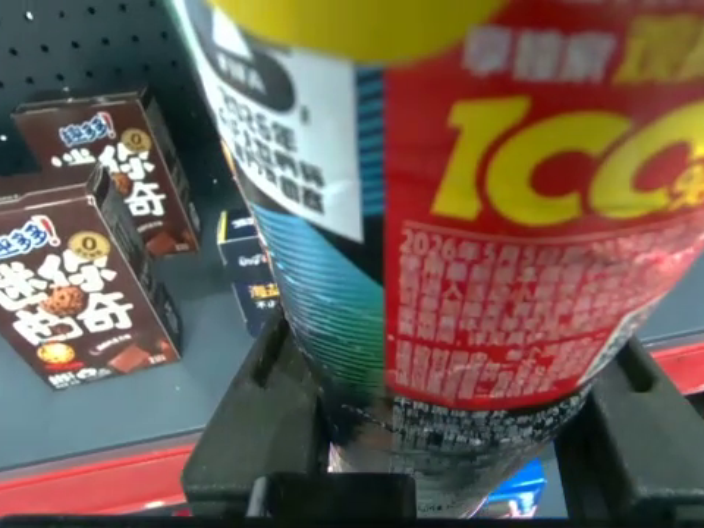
nearer to lens (the red can near x=556, y=220 / the spot at x=157, y=323) = red can near x=556, y=220
depth reading for the spot at x=172, y=78 (inches) = 18
deeper object, the spot at x=178, y=181 vs the spot at x=585, y=458 = spot at x=178, y=181
d_depth(the spot at x=436, y=408, the spot at x=373, y=74) (inches) = 1
